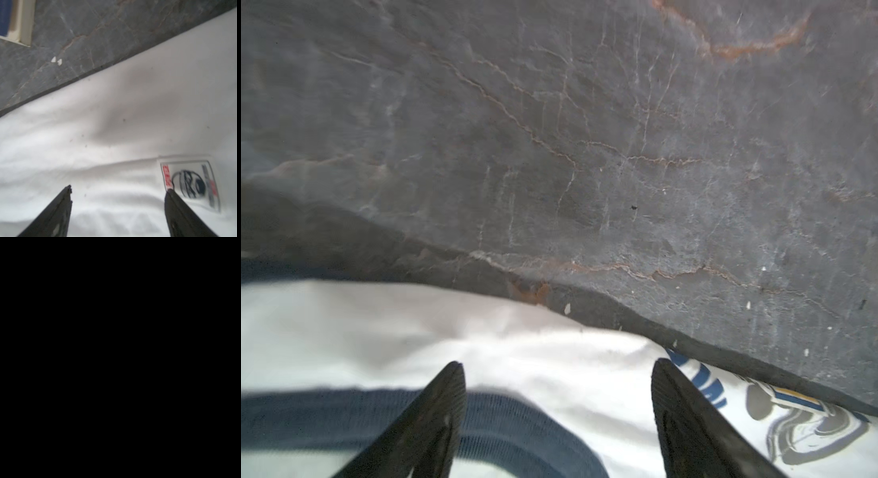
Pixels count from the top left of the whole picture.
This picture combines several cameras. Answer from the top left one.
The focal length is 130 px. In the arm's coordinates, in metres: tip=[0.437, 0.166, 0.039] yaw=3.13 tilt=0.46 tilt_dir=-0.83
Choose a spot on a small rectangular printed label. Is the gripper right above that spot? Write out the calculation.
Small rectangular printed label: pixel (191, 182)
Where the gripper would land: (128, 171)
Offset right in the picture ≈ 0.053 m
Offset up in the picture ≈ -0.001 m
Picture right, in the arm's axes = (cos(yaw), sin(yaw)) = (cos(3.13), sin(3.13)) = (-1.000, 0.012)
Picture up, in the arm's axes = (-sin(yaw), cos(yaw)) = (-0.012, -1.000)
Move = offset right × picture right + offset up × picture up = 0.053 × (-1.000, 0.012) + (-0.001) × (-0.012, -1.000) = (-0.053, 0.002) m
Goal = tip + move = (0.437, 0.166) + (-0.053, 0.002) = (0.384, 0.168) m
Length of the move = √((-0.053)² + 0.002²) = 0.053 m
Lined up (within 0.02 m)? 0.053 ≥ 0.02, so no
